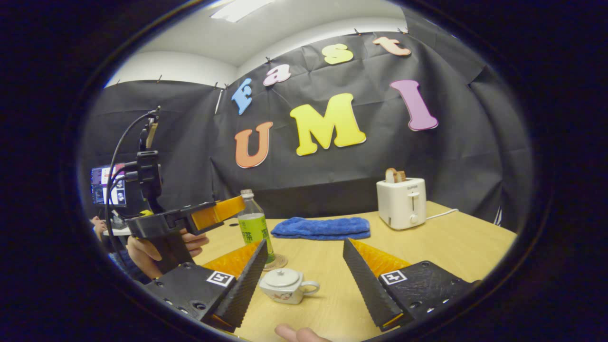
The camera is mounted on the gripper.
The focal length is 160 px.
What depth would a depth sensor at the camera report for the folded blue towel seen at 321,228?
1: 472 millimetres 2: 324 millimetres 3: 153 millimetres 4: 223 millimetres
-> 1: 472 millimetres
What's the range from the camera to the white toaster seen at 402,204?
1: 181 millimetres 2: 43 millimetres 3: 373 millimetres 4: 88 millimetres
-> 3: 373 millimetres
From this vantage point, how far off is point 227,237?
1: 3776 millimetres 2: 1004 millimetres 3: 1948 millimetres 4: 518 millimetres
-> 4: 518 millimetres
